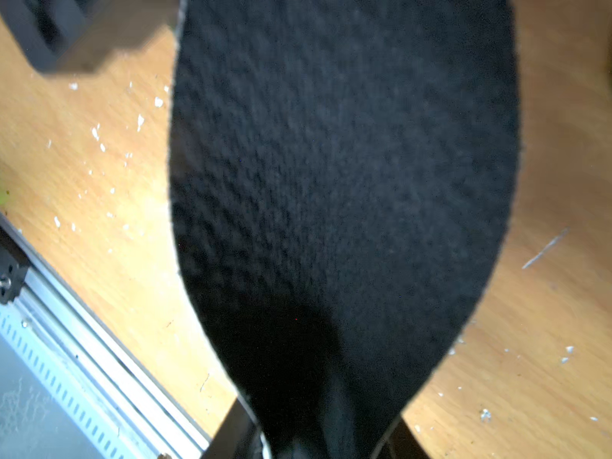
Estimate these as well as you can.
From the lens, pixel (177, 336) is about 0.255 metres away.
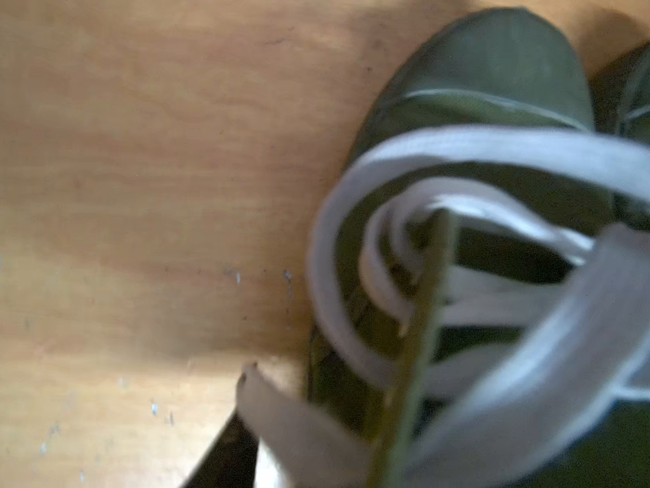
From the lens, pixel (22, 284) is about 0.096 metres away.
